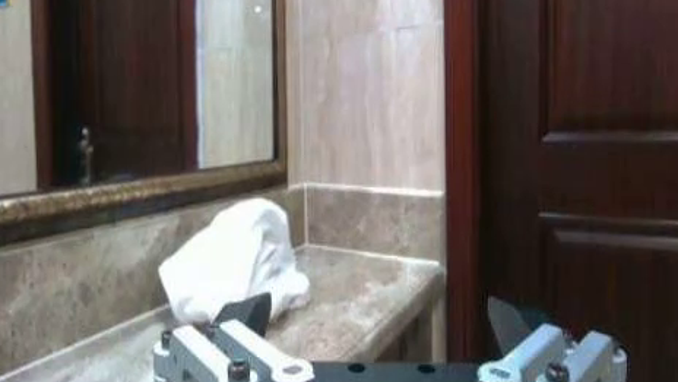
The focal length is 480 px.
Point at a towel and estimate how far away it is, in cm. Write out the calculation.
Position in the image: (234, 261)
Endpoints: (165, 291), (293, 248)
Size in pixels = √((293 − 165)² + (291 − 248)²) = 135 px
Real size ≈ 22.5 cm
Distance = focal length × real size ÷ size in pixels = 480 × 22.5 ÷ 135 = 80.0 cm
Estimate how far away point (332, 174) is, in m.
1.223
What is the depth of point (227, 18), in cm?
135.9
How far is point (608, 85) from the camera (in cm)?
103.6
